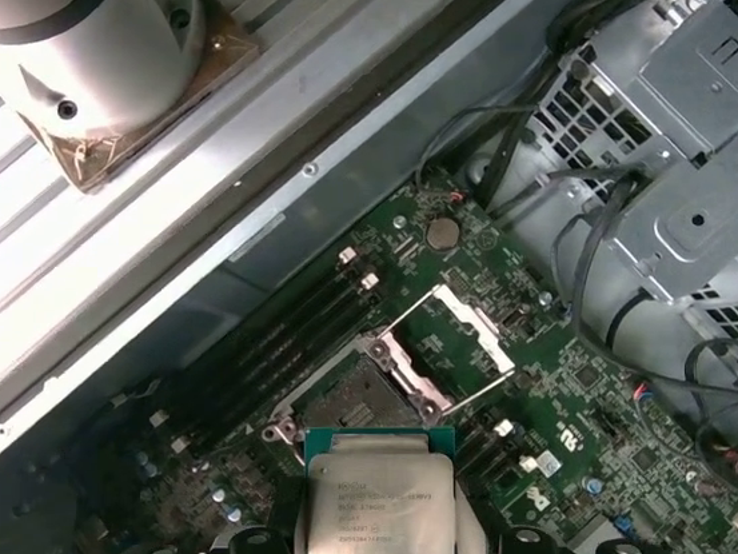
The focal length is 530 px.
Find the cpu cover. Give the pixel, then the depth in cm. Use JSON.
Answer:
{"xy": [457, 335], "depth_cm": 32.5}

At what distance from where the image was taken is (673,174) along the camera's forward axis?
254mm

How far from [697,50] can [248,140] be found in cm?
26.3

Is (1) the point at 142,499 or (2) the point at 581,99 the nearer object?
(2) the point at 581,99

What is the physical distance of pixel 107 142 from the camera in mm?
355

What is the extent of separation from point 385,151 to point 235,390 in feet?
0.554

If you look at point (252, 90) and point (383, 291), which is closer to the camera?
point (383, 291)

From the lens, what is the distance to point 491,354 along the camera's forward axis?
281 mm

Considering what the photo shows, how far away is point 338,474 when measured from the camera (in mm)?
152

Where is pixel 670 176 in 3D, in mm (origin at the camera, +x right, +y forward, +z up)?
(142, 254, 47)

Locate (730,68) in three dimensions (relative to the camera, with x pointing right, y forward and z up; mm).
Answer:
(173, 260, 99)

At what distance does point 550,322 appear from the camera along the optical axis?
32.6cm

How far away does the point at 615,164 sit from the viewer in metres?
0.302

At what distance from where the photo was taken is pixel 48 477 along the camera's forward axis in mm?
258

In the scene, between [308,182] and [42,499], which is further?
[42,499]

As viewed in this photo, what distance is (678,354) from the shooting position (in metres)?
0.336

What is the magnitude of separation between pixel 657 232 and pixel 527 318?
96 mm

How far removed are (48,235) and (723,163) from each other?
404mm
